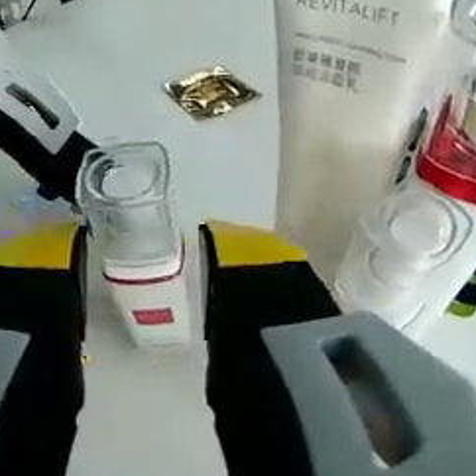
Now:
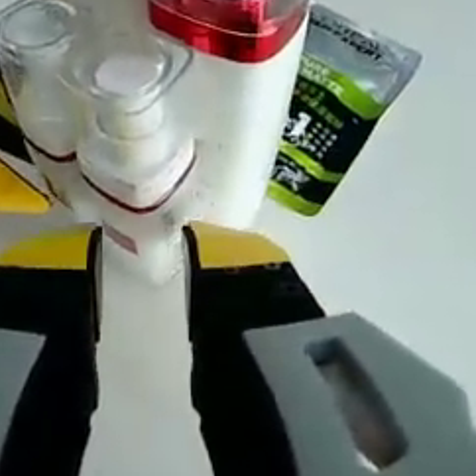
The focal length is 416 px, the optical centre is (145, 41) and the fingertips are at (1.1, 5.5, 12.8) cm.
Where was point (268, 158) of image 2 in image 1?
[464, 281]
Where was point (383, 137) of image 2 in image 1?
out of view
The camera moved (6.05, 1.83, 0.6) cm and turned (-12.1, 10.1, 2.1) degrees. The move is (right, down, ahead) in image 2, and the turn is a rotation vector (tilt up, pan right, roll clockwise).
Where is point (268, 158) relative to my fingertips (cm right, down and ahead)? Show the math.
In image 1: (464, 281)
Lens distortion: too large to triangulate
Estimated depth ≈ 13.5 cm
Right of the camera ≈ 4.3 cm
Down from the camera ≈ 4.0 cm
From the fingertips = (right, down, depth) - fingertips = (4.3, 4.0, 13.5) - (1.1, 5.5, 12.8) = (3.2, -1.5, 0.7) cm
Is that point where the fingertips would close? maybe
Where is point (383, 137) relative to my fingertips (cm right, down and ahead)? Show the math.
In image 1: out of view, so can't triangulate
Estimated depth ≈ 20.6 cm
Right of the camera ≈ 13.7 cm
Down from the camera ≈ 5.5 cm
From the fingertips = (right, down, depth) - fingertips = (13.7, 5.5, 20.6) - (1.1, 5.5, 12.8) = (12.6, 0.0, 7.8) cm
Is that point where the fingertips would close? no
